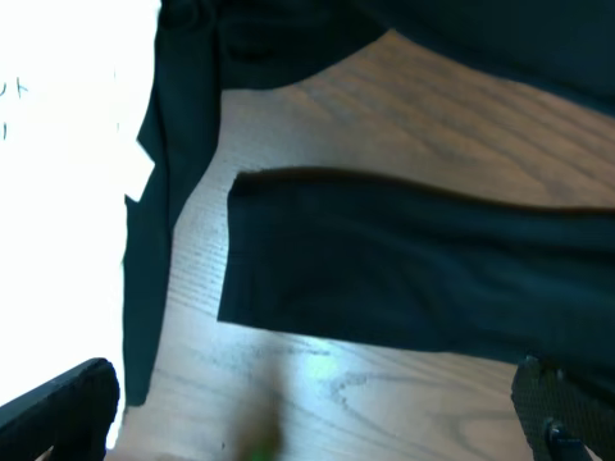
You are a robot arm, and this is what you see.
Quick one: depth of the point at [363, 159]?
Answer:
From the lens, the point at [363, 159] is about 29.3 cm away.
Quick one: depth of the point at [532, 240]?
Answer:
From the lens, the point at [532, 240] is about 30.6 cm away.
Quick one: depth of the point at [442, 420]?
Answer:
From the lens, the point at [442, 420] is about 37.1 cm away.
Quick one: depth of the point at [482, 67]?
Answer:
From the lens, the point at [482, 67] is about 26.7 cm away.
Quick one: depth of the point at [219, 128]?
Answer:
From the lens, the point at [219, 128] is about 28.9 cm away.
Quick one: depth of the point at [419, 188]?
Answer:
From the lens, the point at [419, 188] is about 29.8 cm away.
